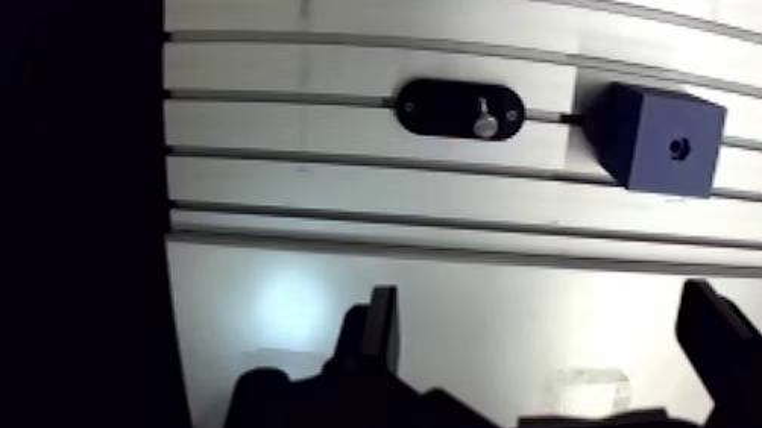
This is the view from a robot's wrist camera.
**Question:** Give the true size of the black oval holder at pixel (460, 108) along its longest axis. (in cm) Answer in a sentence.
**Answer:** In real life, the black oval holder at pixel (460, 108) is about 11 centimetres long.

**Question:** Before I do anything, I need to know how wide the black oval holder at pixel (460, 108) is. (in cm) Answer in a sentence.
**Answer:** In reality, the black oval holder at pixel (460, 108) is 5 centimetres wide.

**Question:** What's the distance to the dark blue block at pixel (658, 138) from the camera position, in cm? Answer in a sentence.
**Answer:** Relative to the camera, the dark blue block at pixel (658, 138) sits at a depth of 41 centimetres.

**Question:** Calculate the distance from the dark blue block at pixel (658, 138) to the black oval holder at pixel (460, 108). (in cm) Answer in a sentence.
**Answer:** The vector from the dark blue block at pixel (658, 138) to the black oval holder at pixel (460, 108) has a length of 16 centimetres.

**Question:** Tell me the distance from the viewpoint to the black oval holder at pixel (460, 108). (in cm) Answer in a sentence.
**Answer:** The black oval holder at pixel (460, 108) appears at a camera distance of 46 centimetres.

